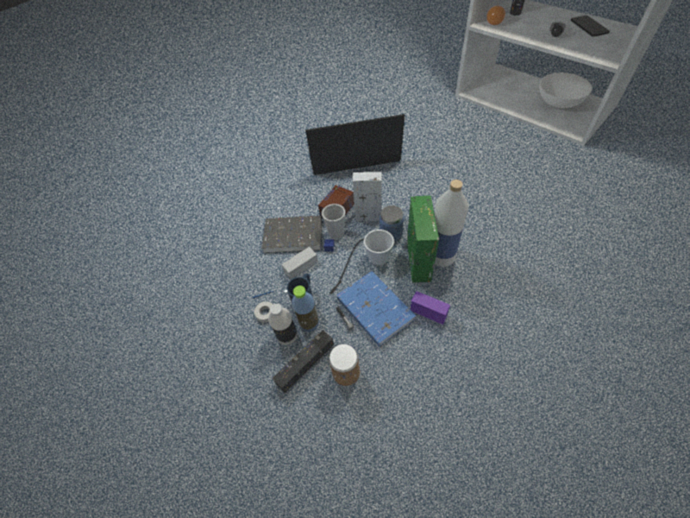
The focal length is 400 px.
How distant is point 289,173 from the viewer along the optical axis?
1.57 metres

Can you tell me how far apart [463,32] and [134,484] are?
2385 mm

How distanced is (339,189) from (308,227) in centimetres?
17.7

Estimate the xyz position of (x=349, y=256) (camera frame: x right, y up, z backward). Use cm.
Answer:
(1.5, 0.7, -130.2)

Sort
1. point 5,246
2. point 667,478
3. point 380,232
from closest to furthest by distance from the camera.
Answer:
point 667,478
point 380,232
point 5,246

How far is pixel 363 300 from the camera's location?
1181mm

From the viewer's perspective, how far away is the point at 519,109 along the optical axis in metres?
1.68

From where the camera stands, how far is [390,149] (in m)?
1.50

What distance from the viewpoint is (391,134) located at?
1.44 m

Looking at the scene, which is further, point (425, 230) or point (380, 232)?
point (380, 232)

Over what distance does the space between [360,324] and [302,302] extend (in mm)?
200

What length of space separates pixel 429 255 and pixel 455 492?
0.58 metres

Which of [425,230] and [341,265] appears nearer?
[425,230]

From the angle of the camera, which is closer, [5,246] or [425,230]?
[425,230]

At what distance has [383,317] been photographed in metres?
1.15

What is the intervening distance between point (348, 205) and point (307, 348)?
1.789 ft

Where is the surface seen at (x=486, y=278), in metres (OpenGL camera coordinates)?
(0.431, -0.059, -1.223)

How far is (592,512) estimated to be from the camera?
860 millimetres

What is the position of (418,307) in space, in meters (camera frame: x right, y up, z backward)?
(0.210, -0.139, -1.138)

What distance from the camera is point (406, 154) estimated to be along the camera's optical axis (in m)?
1.59

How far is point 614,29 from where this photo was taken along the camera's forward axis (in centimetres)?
145.0

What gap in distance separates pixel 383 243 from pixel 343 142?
0.41m

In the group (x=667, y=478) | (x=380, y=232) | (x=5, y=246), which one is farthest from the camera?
(x=5, y=246)
